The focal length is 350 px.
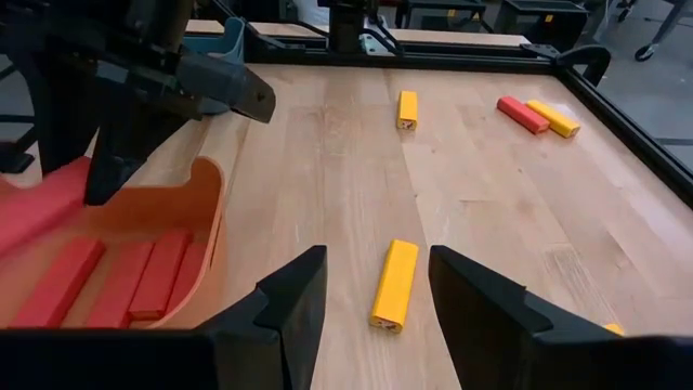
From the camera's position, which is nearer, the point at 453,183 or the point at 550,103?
the point at 453,183

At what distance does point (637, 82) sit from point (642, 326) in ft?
10.681

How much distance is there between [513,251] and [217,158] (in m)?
0.322

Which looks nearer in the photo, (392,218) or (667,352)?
(667,352)

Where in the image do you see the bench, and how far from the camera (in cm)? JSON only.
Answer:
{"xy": [325, 163], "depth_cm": 39.9}

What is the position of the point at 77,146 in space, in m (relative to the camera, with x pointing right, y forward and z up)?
(-0.165, 0.211, 0.030)

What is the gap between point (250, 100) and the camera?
0.594 feet

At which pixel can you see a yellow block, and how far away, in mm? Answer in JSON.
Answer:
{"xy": [395, 284], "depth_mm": 271}

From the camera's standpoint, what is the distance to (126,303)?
0.245 metres

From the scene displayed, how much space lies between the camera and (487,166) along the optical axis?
0.410 meters

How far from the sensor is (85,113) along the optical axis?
8.14 inches

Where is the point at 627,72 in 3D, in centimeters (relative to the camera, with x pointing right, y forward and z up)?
(225.2, 280.2, 101.0)

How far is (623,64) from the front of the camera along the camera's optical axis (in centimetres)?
290.6

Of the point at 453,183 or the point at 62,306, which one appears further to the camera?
the point at 453,183

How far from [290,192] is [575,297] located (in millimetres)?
273

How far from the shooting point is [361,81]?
0.551m

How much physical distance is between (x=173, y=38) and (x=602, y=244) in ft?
1.283

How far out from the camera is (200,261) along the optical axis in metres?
0.280

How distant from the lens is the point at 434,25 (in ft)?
7.005
